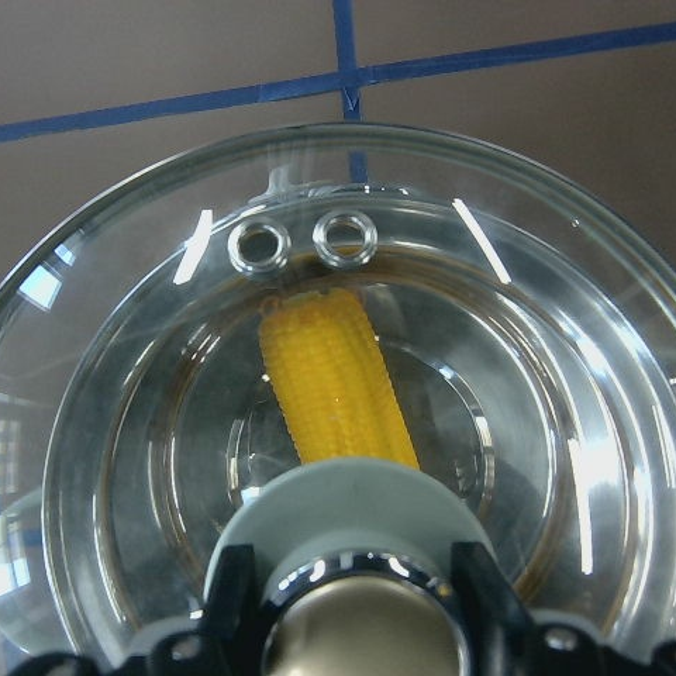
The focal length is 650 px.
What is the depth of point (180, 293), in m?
0.24
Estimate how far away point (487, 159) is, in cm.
20.4
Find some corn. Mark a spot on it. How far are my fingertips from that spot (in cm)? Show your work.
Where the fingertips would meet: at (352, 578), depth ~ 16.0 cm
Corn: at (323, 358), depth ~ 27.2 cm
Ahead = object depth - fingertip depth = 27.2 - 16.0 = 11.2 cm
Right of the fingertips ~ -0.5 cm
Down from the fingertips ~ -5.0 cm
Straight-line distance = sqrt(ahead**2 + right**2 + down**2) = sqrt(11.2**2 + (-0.5)**2 + (-5.0)**2) = 12.3 cm
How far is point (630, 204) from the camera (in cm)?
35.4
